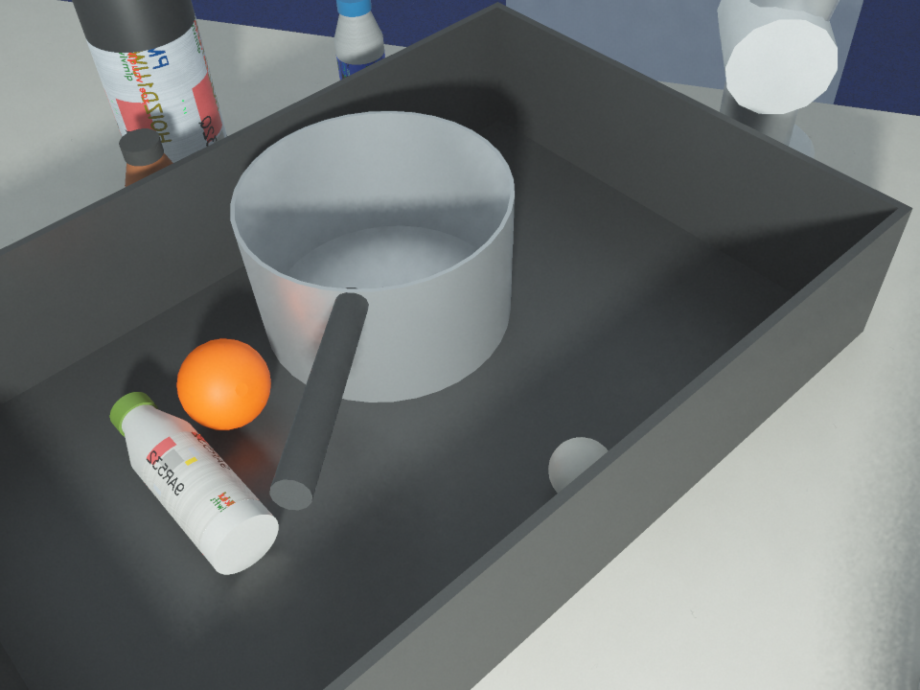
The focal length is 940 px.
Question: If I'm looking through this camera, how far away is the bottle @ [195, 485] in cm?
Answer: 58.7 cm

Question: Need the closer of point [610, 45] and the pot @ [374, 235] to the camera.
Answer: the pot @ [374, 235]

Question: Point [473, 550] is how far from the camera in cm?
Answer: 60.1 cm

